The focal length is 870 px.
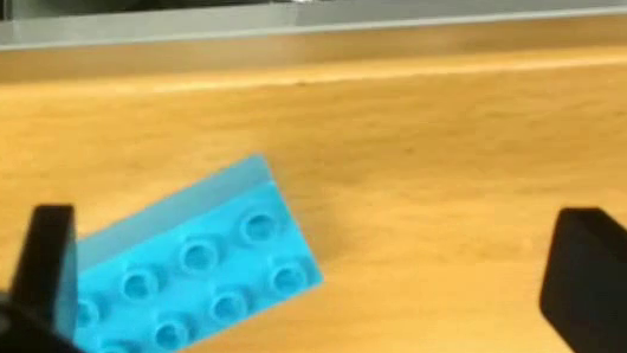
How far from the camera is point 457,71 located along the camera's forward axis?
0.770 feet

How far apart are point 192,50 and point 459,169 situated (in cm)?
8.0

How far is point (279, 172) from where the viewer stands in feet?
0.773

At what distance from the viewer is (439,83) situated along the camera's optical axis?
0.235 m

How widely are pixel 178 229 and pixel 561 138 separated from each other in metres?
0.107

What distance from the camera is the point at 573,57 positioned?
0.242 m

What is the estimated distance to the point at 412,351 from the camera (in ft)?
0.885

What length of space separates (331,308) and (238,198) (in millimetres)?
57

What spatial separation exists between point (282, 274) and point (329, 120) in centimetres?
4.2

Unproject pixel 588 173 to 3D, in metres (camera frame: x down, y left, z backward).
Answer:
(-0.001, -0.074, -0.256)

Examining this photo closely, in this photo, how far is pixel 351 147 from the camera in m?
0.237

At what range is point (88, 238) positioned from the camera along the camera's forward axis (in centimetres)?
22.7

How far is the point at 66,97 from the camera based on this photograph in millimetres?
214

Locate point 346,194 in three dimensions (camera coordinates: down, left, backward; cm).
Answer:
(0.5, -0.8, -24.2)

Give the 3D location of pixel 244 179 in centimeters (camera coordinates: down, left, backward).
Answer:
(0.1, 1.8, -22.3)

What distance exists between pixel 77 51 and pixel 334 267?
0.311 ft

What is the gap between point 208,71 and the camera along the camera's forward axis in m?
0.224

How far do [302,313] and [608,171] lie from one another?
0.093m
